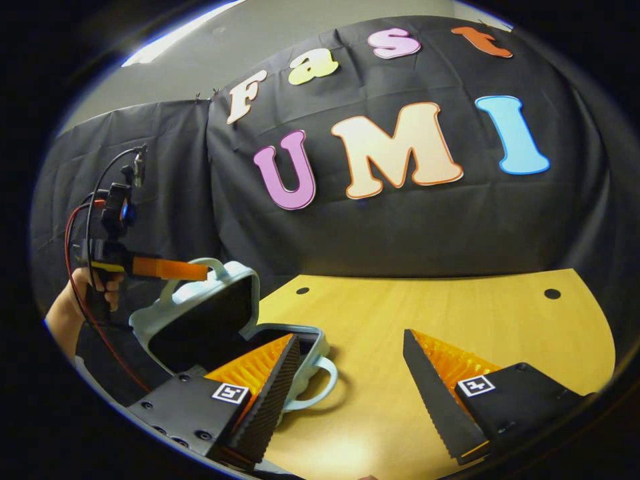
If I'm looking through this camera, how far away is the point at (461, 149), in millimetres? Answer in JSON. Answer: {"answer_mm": 453}
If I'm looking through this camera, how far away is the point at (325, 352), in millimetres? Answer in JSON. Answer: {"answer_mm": 409}
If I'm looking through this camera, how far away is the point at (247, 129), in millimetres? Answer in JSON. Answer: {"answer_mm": 818}
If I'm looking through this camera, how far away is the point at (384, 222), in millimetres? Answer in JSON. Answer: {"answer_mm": 650}
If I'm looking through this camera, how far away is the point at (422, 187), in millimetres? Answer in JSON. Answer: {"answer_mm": 550}
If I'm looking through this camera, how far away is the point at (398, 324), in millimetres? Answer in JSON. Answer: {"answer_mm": 481}
